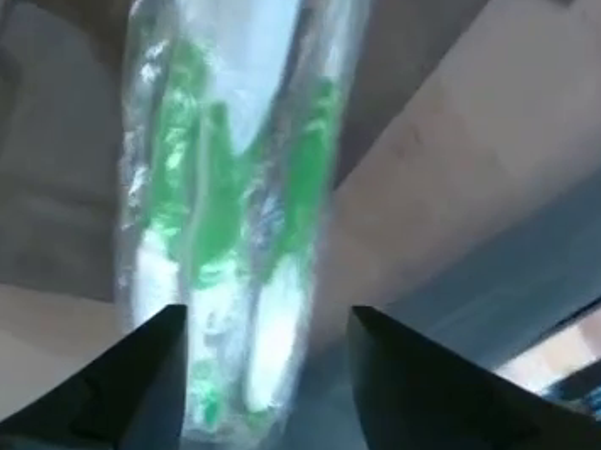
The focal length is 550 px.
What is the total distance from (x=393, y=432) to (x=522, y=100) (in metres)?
0.151

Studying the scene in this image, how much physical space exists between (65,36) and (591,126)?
0.190m

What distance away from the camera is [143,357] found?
78 mm

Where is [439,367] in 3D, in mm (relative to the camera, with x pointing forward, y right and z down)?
(81, 19, 20)

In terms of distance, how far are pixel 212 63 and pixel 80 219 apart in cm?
8.4

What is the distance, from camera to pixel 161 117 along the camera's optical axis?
0.378 ft

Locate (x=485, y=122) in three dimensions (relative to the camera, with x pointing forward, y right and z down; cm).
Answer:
(20.4, 6.3, -3.6)

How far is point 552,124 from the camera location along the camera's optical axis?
0.710ft

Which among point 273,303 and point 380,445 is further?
point 273,303

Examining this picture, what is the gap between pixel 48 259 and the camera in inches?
6.92

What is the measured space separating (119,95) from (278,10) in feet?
0.186

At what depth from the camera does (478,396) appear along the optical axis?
0.072 meters

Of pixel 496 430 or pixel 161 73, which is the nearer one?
pixel 496 430

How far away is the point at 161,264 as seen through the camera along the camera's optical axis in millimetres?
134

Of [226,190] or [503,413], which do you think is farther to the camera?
[226,190]

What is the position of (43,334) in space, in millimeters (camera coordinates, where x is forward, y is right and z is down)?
(198, -98, 42)

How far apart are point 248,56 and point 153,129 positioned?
0.025m

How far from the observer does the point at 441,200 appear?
0.224m

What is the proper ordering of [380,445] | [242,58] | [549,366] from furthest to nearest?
[549,366] > [242,58] > [380,445]

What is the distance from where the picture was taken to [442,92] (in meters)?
0.188

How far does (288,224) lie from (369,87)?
5.9 centimetres

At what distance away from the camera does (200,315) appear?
0.468 feet

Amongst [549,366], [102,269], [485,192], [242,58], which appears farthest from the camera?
[549,366]
